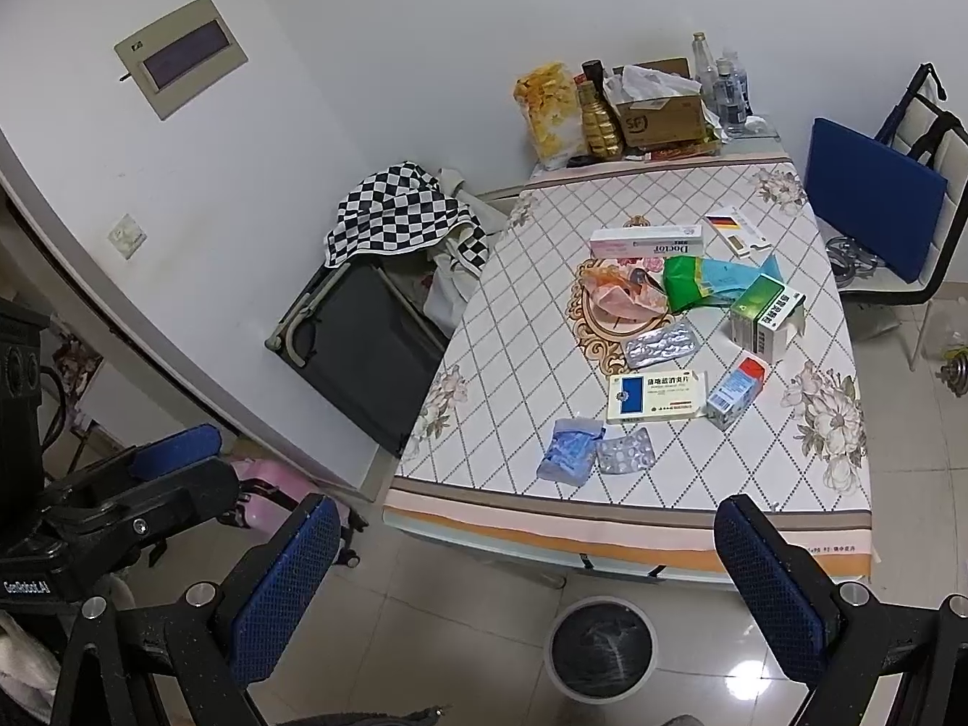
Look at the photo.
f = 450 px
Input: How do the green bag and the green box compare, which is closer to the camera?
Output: The nearer one is the green box.
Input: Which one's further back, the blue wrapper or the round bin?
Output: I'd go with the round bin.
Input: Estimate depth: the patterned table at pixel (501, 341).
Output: Around 767 millimetres.
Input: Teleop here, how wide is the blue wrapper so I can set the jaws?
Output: 63 millimetres
